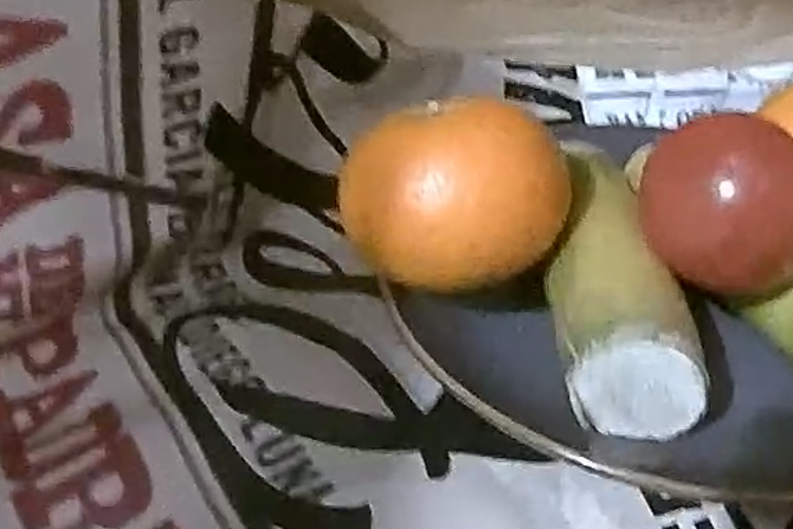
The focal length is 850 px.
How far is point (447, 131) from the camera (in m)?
0.211
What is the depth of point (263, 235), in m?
0.286
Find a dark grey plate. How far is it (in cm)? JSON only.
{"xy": [775, 433], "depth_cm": 22.3}
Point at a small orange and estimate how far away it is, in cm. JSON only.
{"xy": [452, 195], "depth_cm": 20.8}
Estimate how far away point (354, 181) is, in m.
0.214
